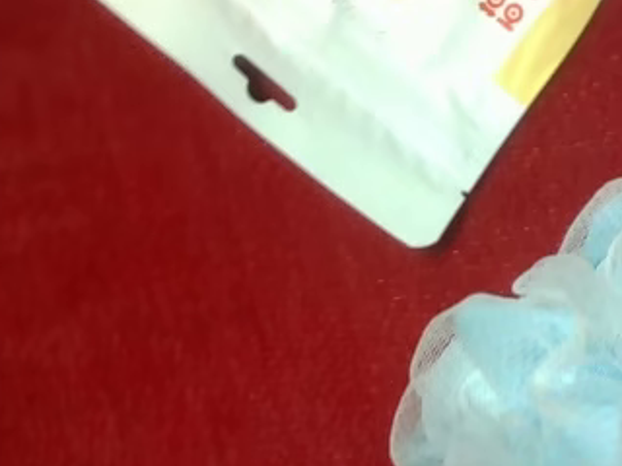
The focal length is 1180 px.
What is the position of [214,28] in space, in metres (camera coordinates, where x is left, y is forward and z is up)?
(0.027, 0.339, 0.057)

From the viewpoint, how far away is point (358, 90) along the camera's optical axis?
35.0 centimetres

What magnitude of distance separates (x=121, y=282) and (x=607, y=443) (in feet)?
0.519

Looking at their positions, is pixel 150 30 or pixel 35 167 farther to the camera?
pixel 35 167

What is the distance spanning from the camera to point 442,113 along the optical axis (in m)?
0.354

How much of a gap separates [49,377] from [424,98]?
138 millimetres

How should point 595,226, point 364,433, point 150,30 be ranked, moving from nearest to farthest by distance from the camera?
point 595,226, point 150,30, point 364,433

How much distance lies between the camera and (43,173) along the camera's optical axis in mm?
355

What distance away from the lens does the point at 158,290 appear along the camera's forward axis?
35.4cm

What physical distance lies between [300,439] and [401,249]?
0.065m

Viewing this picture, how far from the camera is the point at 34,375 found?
351 mm

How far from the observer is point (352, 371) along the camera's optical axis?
355 mm

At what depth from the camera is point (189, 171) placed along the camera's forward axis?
357mm

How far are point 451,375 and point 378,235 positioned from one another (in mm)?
68

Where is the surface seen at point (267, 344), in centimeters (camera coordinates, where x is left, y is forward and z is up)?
(1.3, 35.4, -3.4)

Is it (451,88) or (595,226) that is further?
(451,88)

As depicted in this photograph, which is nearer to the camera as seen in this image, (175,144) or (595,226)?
(595,226)

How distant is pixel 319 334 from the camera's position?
1.165 feet

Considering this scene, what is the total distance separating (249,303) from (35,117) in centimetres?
8.3

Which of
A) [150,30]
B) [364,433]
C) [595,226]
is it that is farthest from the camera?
[364,433]

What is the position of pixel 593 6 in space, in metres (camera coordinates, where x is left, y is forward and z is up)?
(-0.087, 0.362, 0.069)

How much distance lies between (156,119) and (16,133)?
4.0cm

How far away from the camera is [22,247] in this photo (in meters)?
0.353
